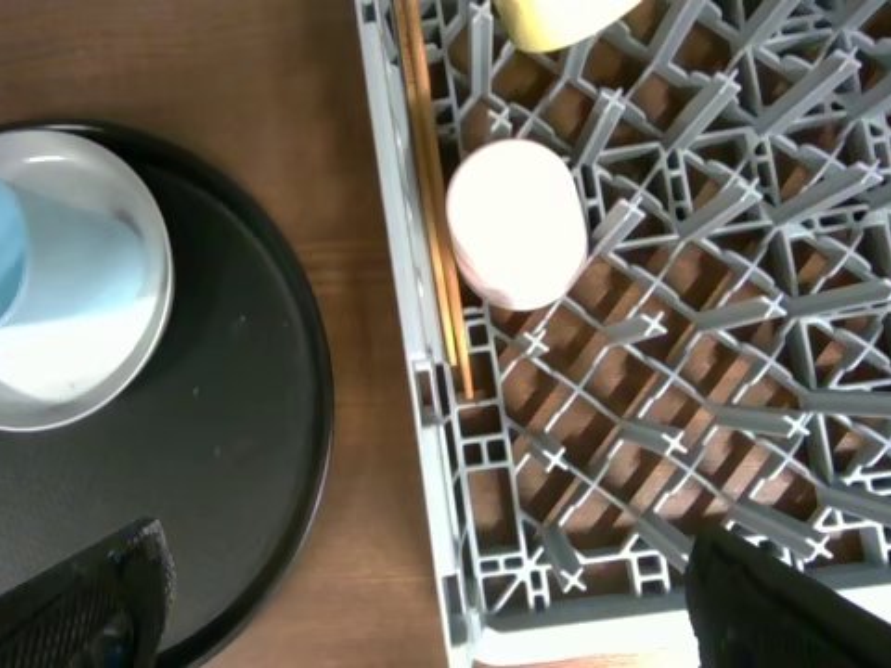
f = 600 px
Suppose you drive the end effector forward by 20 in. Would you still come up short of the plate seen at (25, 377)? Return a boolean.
False
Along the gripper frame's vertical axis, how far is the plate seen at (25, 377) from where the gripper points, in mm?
115 mm down.
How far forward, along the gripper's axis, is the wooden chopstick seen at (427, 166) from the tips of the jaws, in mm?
290 mm.
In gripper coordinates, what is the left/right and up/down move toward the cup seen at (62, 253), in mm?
199 mm to the left; 25 mm down.
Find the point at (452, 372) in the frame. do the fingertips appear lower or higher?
Lower.
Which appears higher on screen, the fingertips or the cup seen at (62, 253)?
The cup seen at (62, 253).
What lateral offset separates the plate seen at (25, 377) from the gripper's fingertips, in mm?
260 mm to the left.
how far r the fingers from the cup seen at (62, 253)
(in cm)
31.3 cm.
